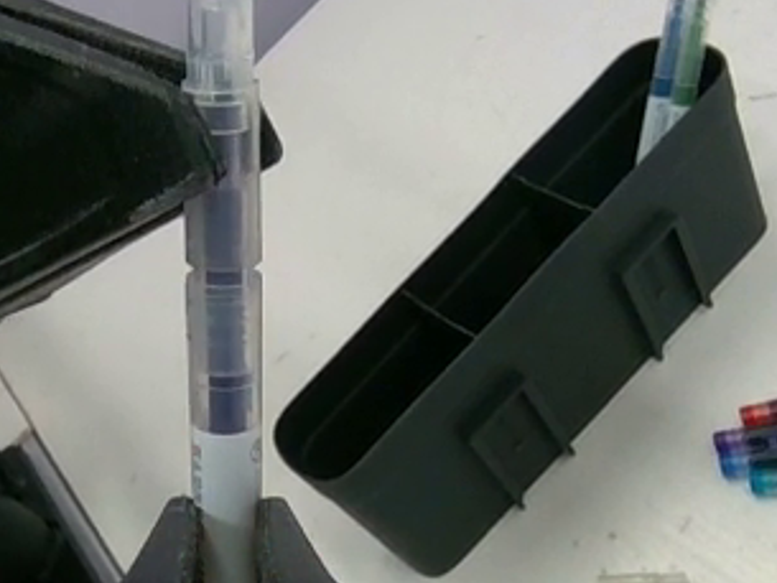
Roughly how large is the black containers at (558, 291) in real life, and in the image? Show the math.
True size ≈ 22.7 cm
Endpoints: (349, 513), (736, 104)
Apparent size = √((736 - 349)² + (513 - 104)²) = 563 px
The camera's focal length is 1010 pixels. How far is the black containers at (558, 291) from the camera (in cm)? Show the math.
Distance from the camera = focal length × true size / apparent size = 1010 × 22.7 / 563 = 40.7 cm
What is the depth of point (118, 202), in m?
0.124
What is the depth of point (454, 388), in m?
0.391
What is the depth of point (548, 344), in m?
0.409
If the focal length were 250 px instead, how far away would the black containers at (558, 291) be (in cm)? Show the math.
Distance from the camera = focal length × true size / apparent size = 250 × 22.7 / 563 = 10.1 cm
